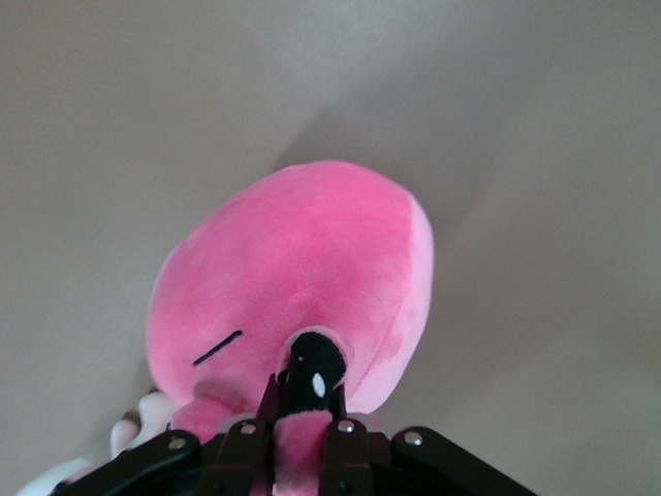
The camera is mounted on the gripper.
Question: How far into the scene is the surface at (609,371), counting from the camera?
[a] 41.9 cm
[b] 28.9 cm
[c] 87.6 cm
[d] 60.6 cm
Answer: [a]

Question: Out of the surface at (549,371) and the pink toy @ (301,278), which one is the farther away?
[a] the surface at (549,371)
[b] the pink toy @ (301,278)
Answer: [a]

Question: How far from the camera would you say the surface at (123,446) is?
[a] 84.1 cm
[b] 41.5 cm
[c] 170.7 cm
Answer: [b]

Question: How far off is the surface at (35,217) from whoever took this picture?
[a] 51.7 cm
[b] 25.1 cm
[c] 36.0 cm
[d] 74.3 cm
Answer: [c]

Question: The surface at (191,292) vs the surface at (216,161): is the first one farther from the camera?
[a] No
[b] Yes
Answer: [a]

